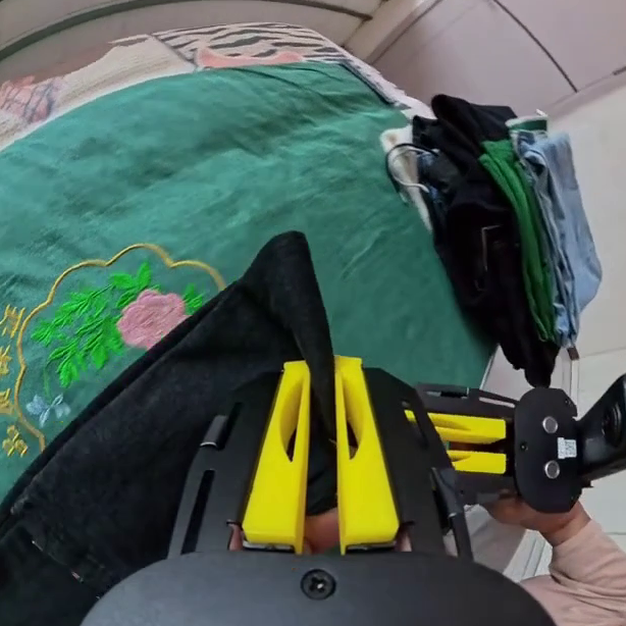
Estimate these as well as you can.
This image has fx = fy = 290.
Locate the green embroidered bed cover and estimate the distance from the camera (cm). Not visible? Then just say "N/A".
(171, 172), 38.9 cm

